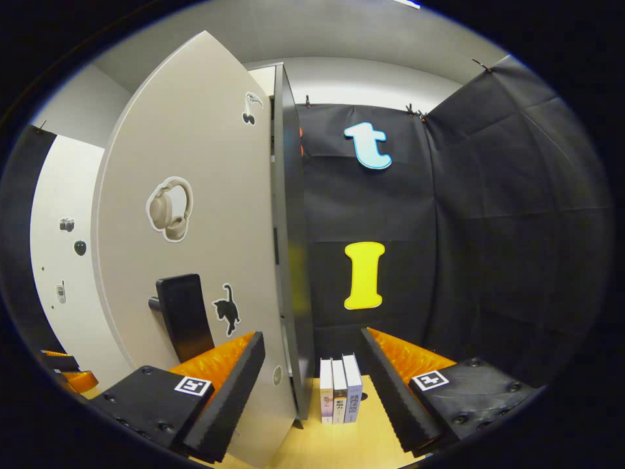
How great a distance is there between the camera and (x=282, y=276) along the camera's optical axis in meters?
0.309

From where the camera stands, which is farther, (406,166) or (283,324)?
(406,166)

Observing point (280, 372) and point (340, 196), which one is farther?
point (340, 196)

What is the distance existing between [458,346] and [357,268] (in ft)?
2.022

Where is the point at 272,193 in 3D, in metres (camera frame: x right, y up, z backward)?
(-0.062, 0.073, -0.313)

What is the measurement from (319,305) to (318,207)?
43.5 centimetres

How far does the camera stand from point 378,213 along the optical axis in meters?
0.804

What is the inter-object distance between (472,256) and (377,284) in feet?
1.347

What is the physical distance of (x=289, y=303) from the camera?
30.8 cm

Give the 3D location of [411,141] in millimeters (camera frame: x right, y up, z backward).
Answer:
(486, 513, -835)

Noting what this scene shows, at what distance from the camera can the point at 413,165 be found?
2.707 feet

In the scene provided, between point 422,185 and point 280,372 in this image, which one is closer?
point 280,372

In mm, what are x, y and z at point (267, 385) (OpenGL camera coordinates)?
(-63, -247, -219)

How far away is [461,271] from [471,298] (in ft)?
0.429

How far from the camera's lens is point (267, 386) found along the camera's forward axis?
21.9 cm

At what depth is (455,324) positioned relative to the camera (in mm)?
640

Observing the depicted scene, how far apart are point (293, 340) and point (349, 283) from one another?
20.18 inches

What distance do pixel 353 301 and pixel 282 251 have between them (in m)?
0.590

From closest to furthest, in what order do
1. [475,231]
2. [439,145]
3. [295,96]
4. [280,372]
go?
[280,372], [475,231], [439,145], [295,96]

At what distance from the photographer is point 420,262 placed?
809 mm

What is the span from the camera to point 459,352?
561mm

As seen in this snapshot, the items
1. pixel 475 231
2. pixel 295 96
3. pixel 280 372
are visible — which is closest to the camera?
pixel 280 372

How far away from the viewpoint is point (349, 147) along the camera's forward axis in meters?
0.809
